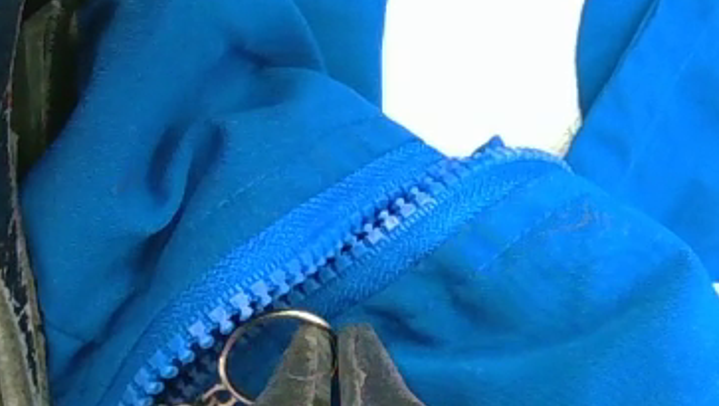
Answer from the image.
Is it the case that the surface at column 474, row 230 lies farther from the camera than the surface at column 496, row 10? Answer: No
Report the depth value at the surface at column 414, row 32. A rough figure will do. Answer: ~25 centimeters
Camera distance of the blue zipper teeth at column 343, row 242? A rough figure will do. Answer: ~14 centimeters
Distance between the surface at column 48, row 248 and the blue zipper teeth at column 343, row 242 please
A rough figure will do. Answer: ~4 centimeters
